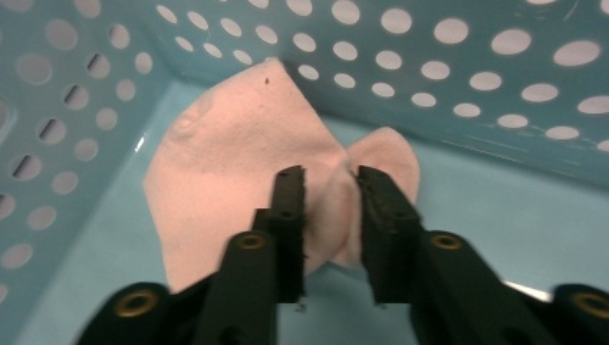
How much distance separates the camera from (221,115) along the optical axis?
3.98 inches

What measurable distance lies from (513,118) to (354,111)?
0.057 metres

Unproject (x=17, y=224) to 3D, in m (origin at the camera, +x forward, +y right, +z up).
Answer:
(0.110, -0.102, -0.018)

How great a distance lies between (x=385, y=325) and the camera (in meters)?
0.108

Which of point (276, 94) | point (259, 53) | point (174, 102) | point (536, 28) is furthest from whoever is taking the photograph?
point (174, 102)

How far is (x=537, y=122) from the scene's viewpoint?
10.0 centimetres

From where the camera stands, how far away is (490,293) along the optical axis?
0.056 metres

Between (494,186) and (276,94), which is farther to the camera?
(494,186)

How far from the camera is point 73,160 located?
0.122 metres

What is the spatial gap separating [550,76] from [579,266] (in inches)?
2.67

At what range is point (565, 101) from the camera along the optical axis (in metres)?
0.089

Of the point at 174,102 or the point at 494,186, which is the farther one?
the point at 174,102

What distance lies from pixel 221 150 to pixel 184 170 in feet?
0.056

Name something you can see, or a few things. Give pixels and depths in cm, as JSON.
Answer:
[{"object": "pink sock", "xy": [230, 173], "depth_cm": 10.6}, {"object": "blue basket", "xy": [503, 86], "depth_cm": 9.3}]

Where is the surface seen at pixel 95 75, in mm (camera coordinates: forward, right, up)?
(120, -81, 38)

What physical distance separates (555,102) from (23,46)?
6.44 inches

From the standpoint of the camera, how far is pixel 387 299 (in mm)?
79

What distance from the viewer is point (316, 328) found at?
11.0 centimetres
